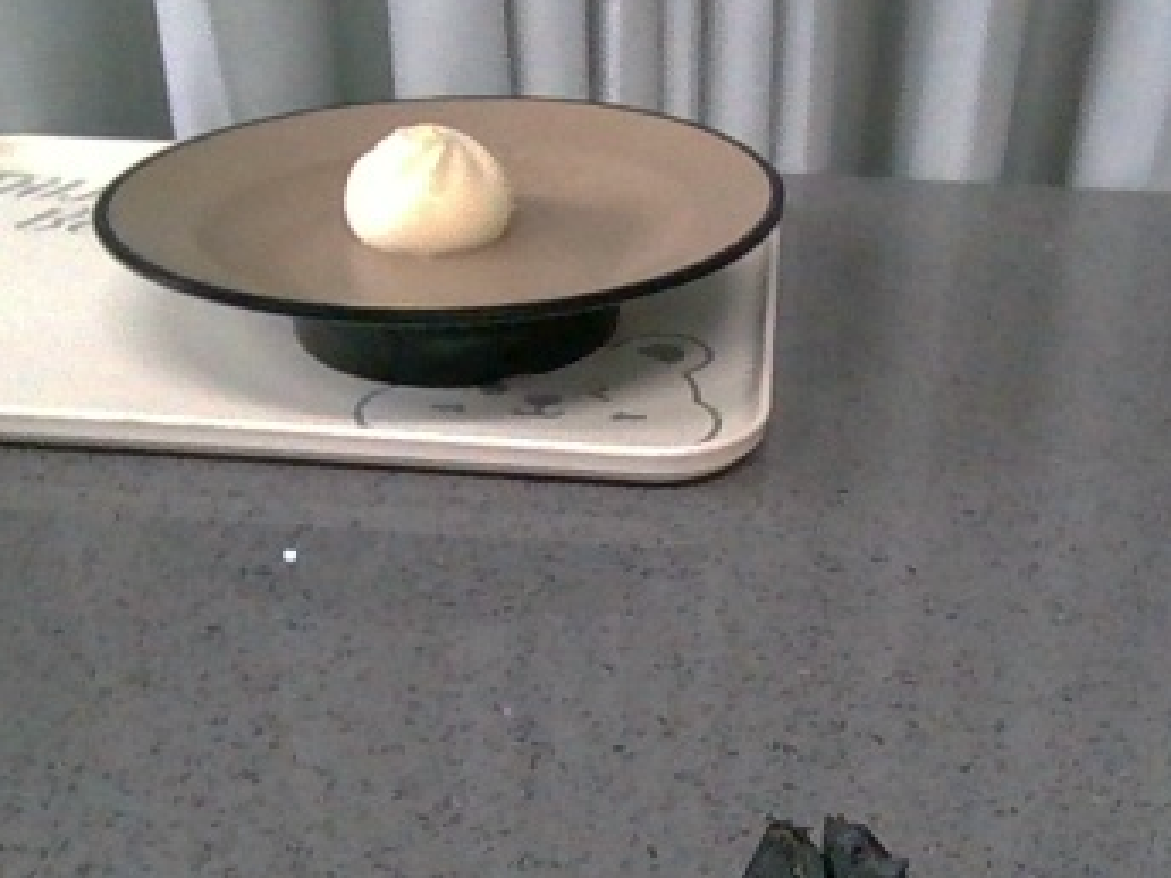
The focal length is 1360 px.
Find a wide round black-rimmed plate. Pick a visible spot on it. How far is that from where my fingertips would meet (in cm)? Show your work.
Where the fingertips would meet: at (782, 858), depth ≈ 10.0 cm
Wide round black-rimmed plate: at (631, 199), depth ≈ 50.5 cm
Ahead = object depth - fingertip depth = 50.5 - 10.0 = 40.5 cm
Right of the fingertips ≈ -2.4 cm
Down from the fingertips ≈ -15.5 cm
Total distance = sqrt(ahead^2 + right^2 + down^2) = sqrt(40.5^2 + (-2.4)^2 + (-15.5)^2) = 43.4 cm
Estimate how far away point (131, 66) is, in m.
0.69
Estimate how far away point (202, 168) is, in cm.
48.9
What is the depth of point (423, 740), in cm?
29.8
